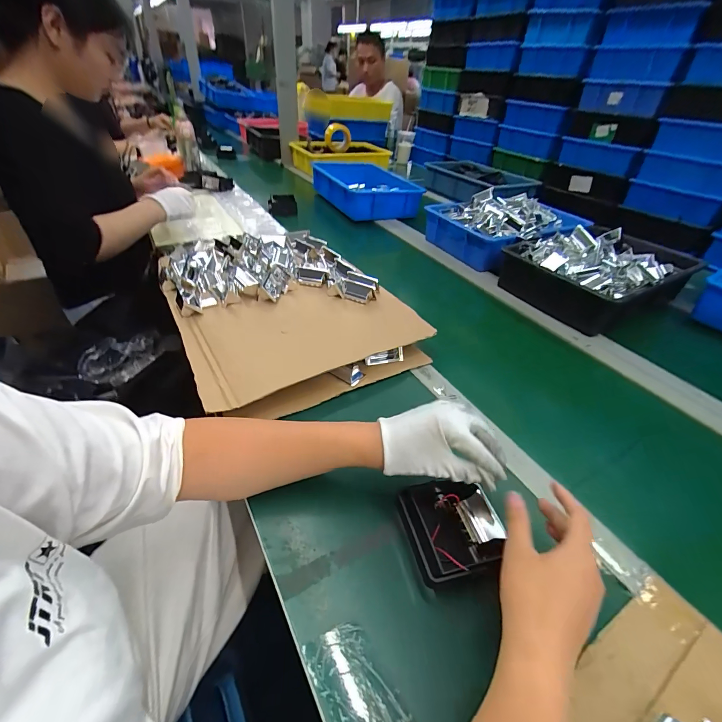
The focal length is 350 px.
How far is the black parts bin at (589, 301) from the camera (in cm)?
81.8
